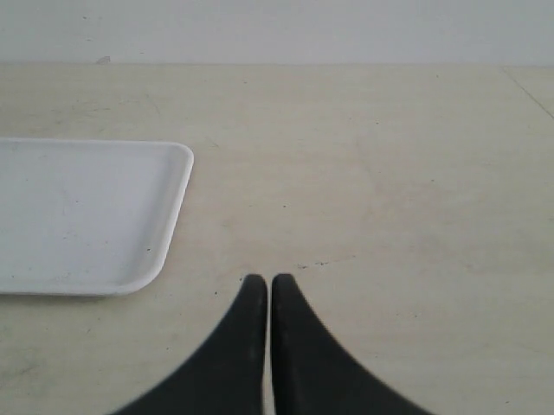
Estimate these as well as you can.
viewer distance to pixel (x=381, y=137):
47.8cm
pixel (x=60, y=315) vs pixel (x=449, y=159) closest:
Pixel (x=60, y=315)
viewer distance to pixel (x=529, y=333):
28.7cm
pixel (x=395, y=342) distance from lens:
28.1cm
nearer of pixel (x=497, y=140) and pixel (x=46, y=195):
Pixel (x=46, y=195)
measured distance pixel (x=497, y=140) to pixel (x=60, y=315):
45.1cm
